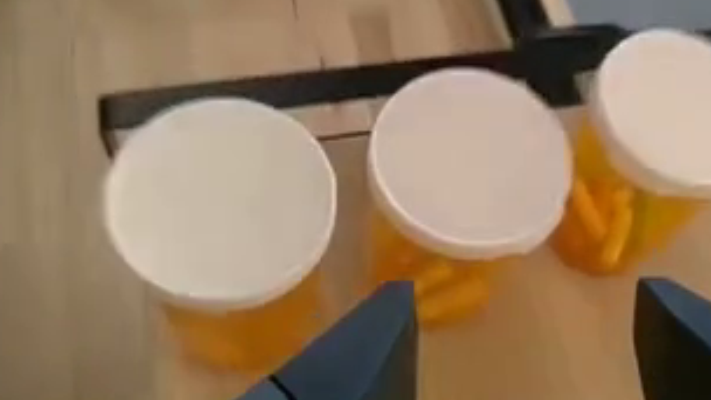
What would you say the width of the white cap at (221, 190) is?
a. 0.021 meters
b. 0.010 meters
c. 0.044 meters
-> c
